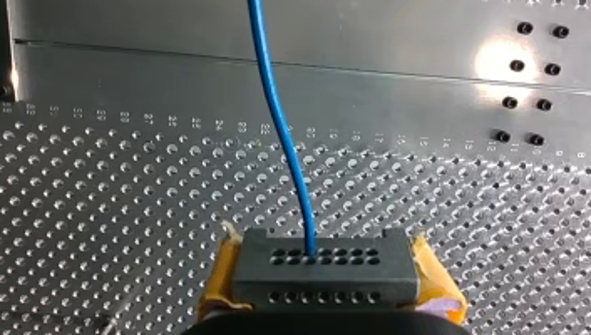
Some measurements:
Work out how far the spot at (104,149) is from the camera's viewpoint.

18 in from the camera.

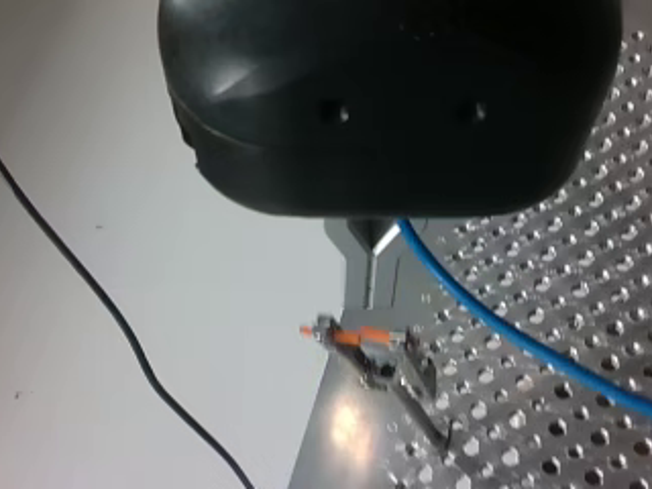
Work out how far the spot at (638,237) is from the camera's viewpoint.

14 in from the camera.

